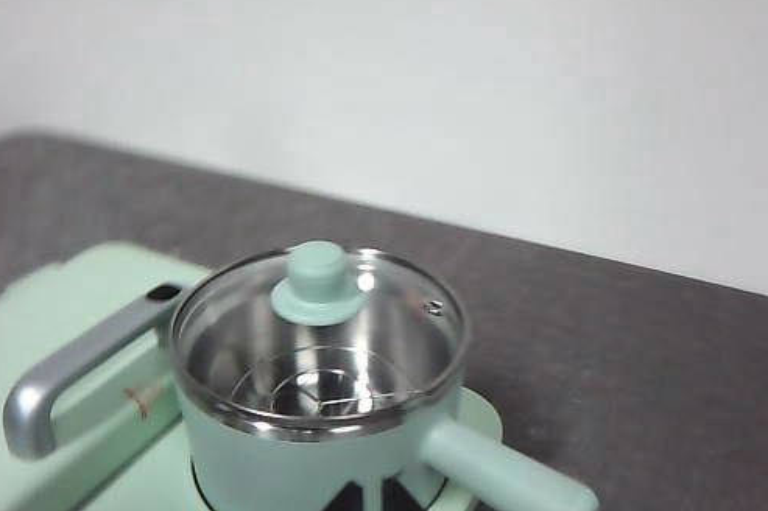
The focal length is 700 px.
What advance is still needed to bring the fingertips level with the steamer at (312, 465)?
About 7.0 in
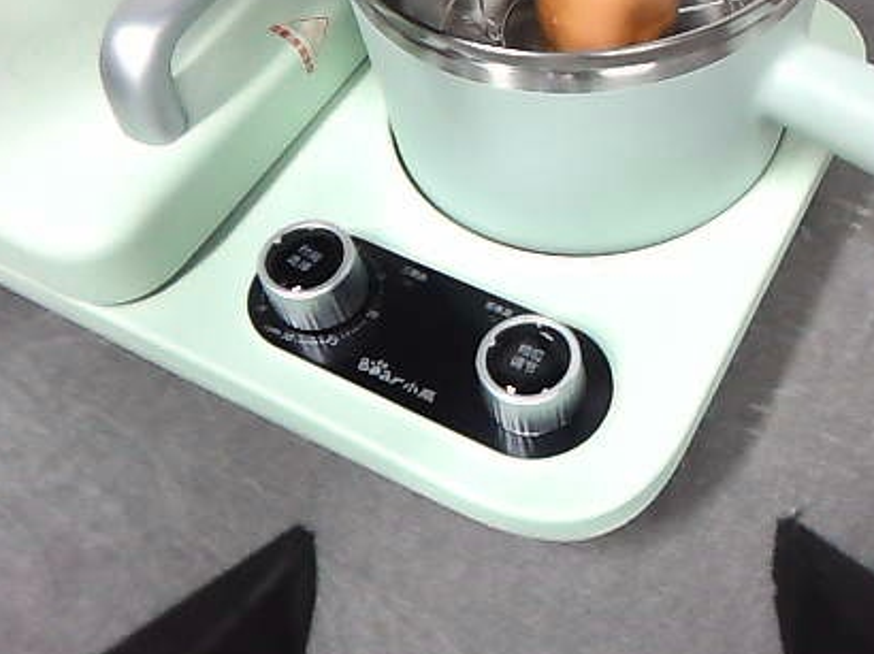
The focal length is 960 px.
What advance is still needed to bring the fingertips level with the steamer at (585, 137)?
About 7.3 in
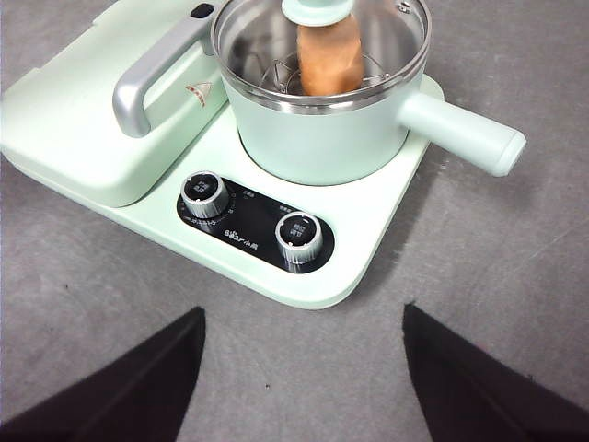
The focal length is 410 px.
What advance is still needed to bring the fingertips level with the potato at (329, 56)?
About 8.4 in
